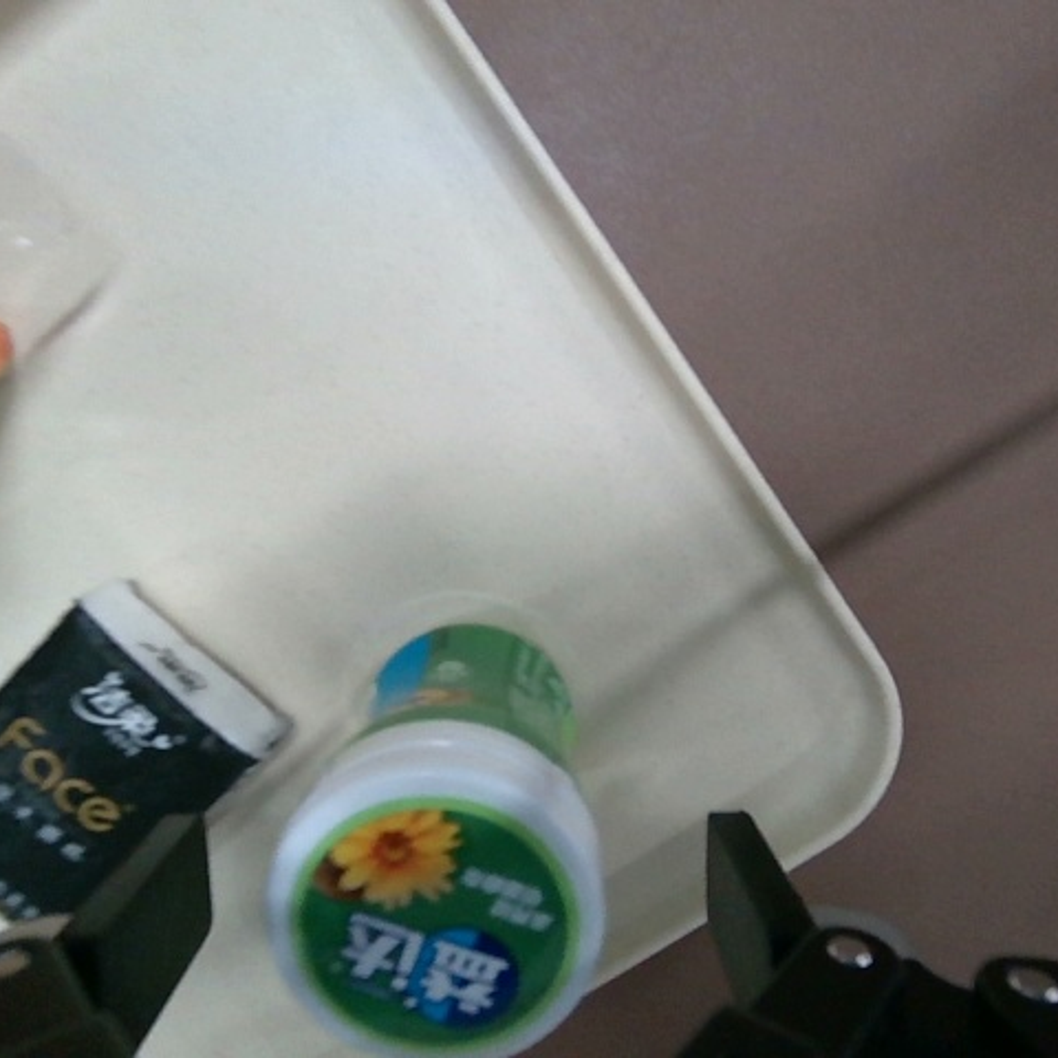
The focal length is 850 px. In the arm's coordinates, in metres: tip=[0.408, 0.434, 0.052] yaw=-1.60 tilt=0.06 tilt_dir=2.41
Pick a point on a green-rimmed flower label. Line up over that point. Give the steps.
Green-rimmed flower label: at (433, 913)
Going straight down, the gripper lands at: (465, 822)
Offset right in the picture ≈ -0.003 m
Offset up in the picture ≈ -0.002 m
Picture right, in the arm's axes = (cos(yaw), sin(yaw)) = (cos(-1.60), sin(-1.60)) = (-0.029, -1.000)
Picture up, in the arm's axes = (-sin(yaw), cos(yaw)) = (1.000, -0.029)
Move = offset right × picture right + offset up × picture up = -0.003 × (-0.029, -1.000) + (-0.002) × (1.000, -0.029) = (-0.002, 0.003) m
New position = tip + move = (0.408, 0.434) + (-0.002, 0.003) = (0.406, 0.437) m
Distance to move = √((-0.002)² + 0.003²) = 0.004 m
Lined up before the move (within 0.02 m)? 0.004 < 0.02, so yes
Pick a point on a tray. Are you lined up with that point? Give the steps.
Tray: at (364, 384)
Going straight down, the gripper lands at: (465, 822)
Offset right in the picture ≈ -0.028 m
Offset up in the picture ≈ 0.079 m
Picture right, in the arm's axes = (cos(yaw), sin(yaw)) = (cos(-1.60), sin(-1.60)) = (-0.029, -1.000)
Picture up, in the arm's axes = (-sin(yaw), cos(yaw)) = (1.000, -0.029)
Move = offset right × picture right + offset up × picture up = -0.028 × (-0.029, -1.000) + 0.079 × (1.000, -0.029) = (0.080, 0.026) m
New position = tip + move = (0.408, 0.434) + (0.080, 0.026) = (0.488, 0.460) m
Distance to move = √(0.080² + 0.026²) = 0.084 m
Lined up (within 0.02 m)? 0.084 ≥ 0.02, so no
